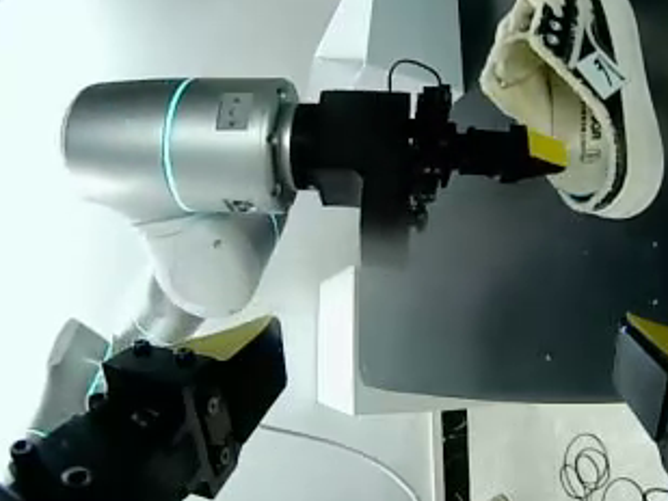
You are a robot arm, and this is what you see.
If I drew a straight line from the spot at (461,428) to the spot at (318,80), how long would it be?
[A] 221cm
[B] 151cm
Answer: B
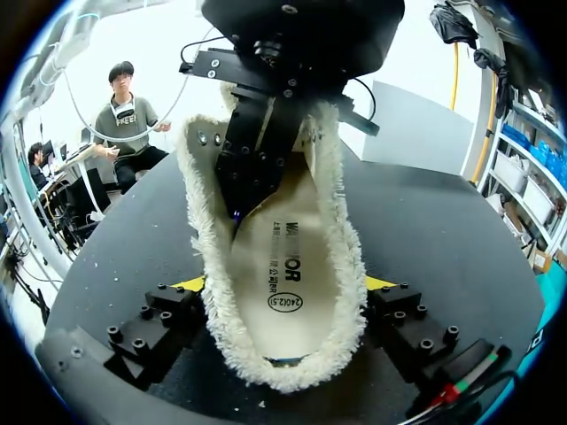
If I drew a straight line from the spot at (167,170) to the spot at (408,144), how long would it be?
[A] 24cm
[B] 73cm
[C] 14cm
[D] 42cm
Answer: D
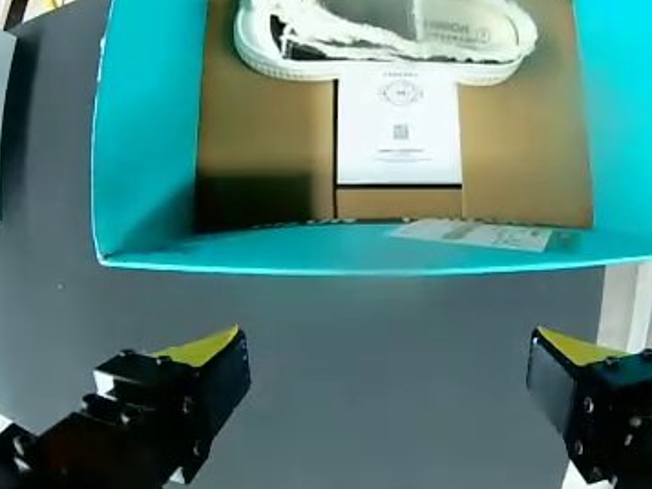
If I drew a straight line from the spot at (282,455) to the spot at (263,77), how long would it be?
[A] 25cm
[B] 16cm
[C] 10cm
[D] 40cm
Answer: D
